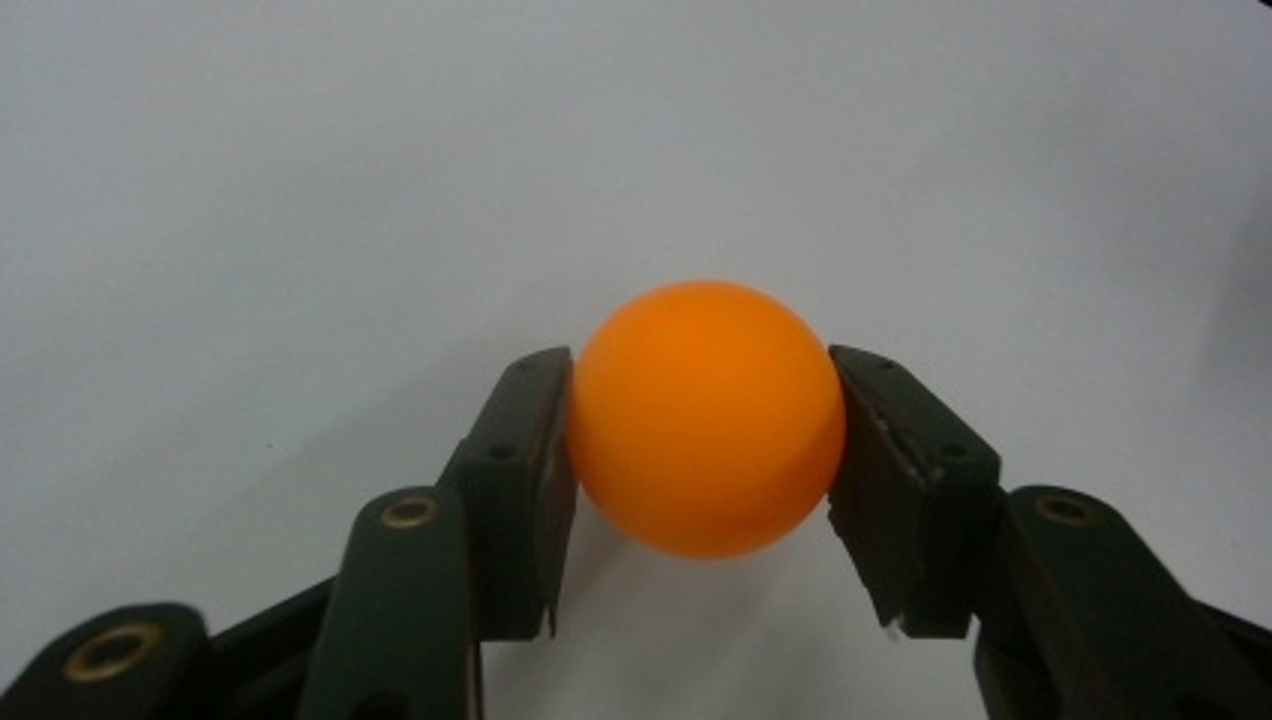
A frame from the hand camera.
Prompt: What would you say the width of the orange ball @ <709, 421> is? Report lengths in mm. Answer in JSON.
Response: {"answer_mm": 35}

